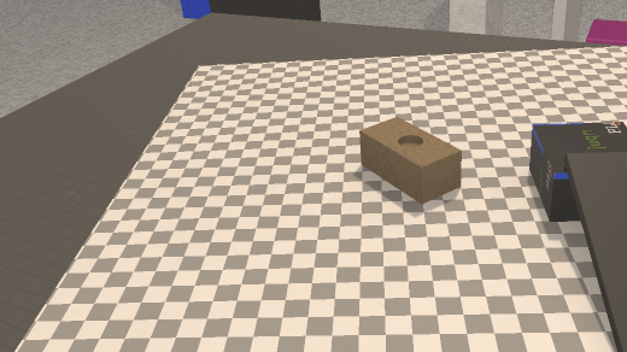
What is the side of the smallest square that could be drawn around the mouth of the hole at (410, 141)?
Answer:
0.016 metres
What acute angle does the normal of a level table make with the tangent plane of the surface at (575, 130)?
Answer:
90 degrees
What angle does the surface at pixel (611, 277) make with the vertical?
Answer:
73 degrees
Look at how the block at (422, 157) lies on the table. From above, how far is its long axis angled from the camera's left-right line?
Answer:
58 degrees
